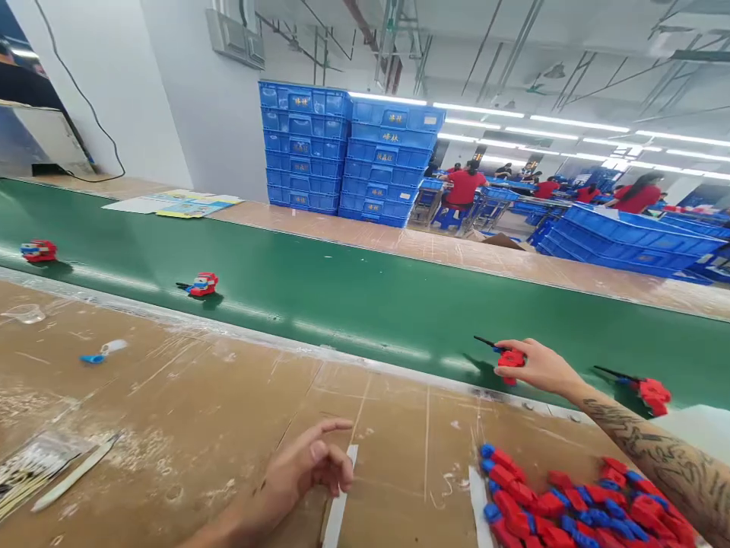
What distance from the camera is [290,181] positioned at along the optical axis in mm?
1309

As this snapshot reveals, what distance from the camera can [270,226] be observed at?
3.541ft

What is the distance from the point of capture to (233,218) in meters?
1.115

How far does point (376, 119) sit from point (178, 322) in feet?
4.178

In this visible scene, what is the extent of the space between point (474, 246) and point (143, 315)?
1.258 m

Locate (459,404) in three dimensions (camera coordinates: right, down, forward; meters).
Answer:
(0.165, 0.300, 0.415)

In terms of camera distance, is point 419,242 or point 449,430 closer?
point 449,430

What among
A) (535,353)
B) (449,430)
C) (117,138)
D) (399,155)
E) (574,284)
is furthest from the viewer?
(117,138)

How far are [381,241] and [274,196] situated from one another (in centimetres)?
79.0

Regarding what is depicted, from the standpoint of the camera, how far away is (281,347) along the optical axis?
477mm

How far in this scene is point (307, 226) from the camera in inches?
44.49

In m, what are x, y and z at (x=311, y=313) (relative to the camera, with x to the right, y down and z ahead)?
(-0.341, 0.332, 1.512)

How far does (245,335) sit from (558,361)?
0.586 metres

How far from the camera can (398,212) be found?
1352 millimetres

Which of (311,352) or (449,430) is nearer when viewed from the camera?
(449,430)

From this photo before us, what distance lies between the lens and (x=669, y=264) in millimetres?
1314

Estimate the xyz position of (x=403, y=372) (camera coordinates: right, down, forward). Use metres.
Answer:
(0.075, 0.252, 0.467)

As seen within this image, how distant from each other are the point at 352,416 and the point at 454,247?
3.243 feet

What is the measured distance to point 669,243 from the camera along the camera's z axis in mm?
1179

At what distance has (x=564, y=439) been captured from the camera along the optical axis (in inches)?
15.28

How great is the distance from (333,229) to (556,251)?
1.558 m

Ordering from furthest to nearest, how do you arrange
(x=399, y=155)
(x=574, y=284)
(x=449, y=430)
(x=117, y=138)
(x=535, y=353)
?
(x=117, y=138), (x=399, y=155), (x=574, y=284), (x=535, y=353), (x=449, y=430)

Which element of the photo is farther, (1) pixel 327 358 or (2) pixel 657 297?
(2) pixel 657 297
